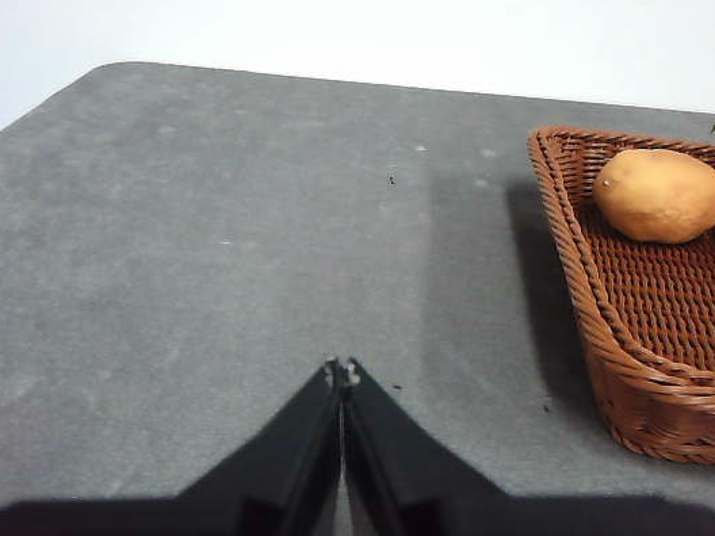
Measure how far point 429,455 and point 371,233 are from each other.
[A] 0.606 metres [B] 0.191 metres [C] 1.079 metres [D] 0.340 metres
D
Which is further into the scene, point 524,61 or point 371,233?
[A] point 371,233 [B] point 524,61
B
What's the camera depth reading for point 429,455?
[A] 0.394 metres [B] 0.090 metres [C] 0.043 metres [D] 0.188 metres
B
